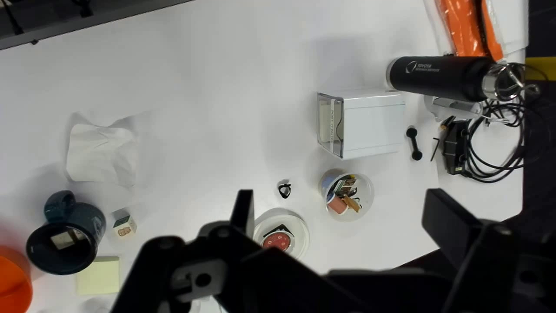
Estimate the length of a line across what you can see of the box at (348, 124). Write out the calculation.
Physical span ≈ 17.8 cm
Edge pixels: (318, 127), (403, 121)
Apparent span = sqrt((403 - 318)^2 + (127 - 121)^2) = 85 px
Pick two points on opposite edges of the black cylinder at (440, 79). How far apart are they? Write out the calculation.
Physical span ≈ 6.9 cm
Edge pixels: (440, 96), (441, 56)
Apparent span = sqrt((441 - 440)^2 + (96 - 56)^2) = 40 px
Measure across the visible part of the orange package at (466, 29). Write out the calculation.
Physical span ≈ 9.6 cm
Edge pixels: (450, 35), (491, 22)
Apparent span = sqrt((491 - 450)^2 + (35 - 22)^2) = 43 px
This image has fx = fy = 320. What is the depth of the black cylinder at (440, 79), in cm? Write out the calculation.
Distance = focal length * physical span / apparent span = 320 * 6.9 / 40 = 55.2 cm
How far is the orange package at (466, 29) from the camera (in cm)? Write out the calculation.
Distance = focal length * physical span / apparent span = 320 * 9.6 / 43 = 71.4 cm
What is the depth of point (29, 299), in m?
0.62
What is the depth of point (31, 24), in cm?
53.0
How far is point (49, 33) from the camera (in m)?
0.54
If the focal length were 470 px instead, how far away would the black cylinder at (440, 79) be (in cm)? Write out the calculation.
Distance = focal length * physical span / apparent span = 470 * 6.9 / 40 = 81.1 cm
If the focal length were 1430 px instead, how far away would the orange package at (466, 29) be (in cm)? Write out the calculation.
Distance = focal length * physical span / apparent span = 1430 * 9.6 / 43 = 319.3 cm
